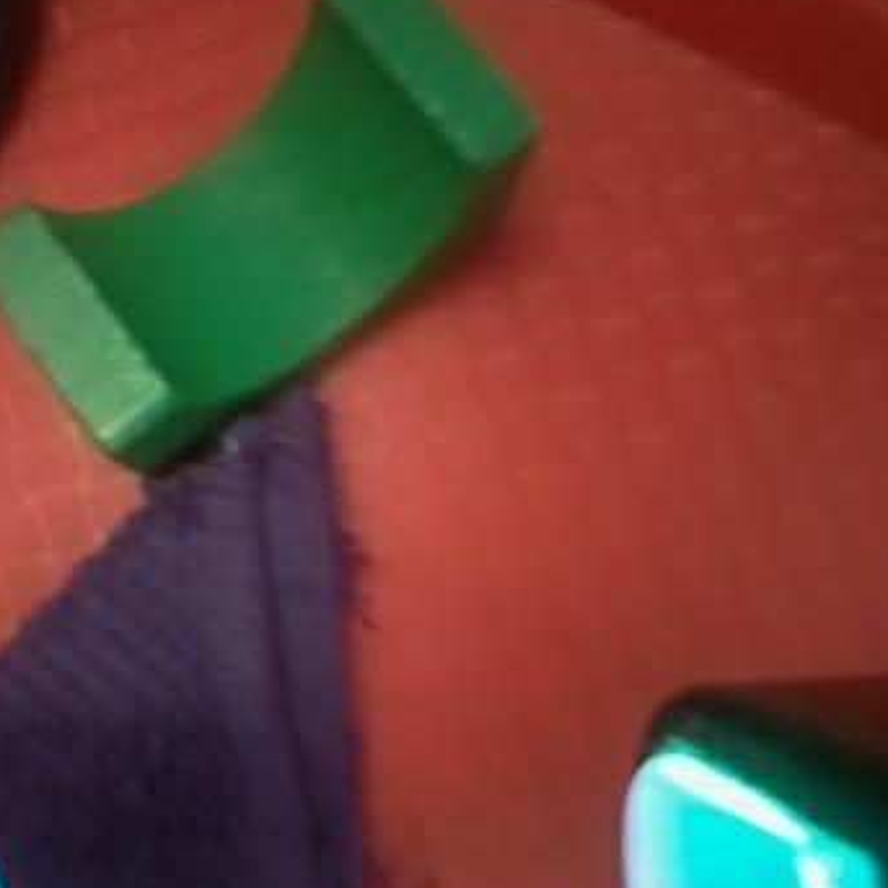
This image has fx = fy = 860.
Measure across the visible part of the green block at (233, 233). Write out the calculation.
Physical size ≈ 6.0 cm
Edges: (44, 374), (481, 51)
Apparent size = √((481 − 44)² + (374 − 51)²) = 543 px
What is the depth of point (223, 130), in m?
0.123
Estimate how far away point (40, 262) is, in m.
0.093
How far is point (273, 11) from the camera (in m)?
0.123
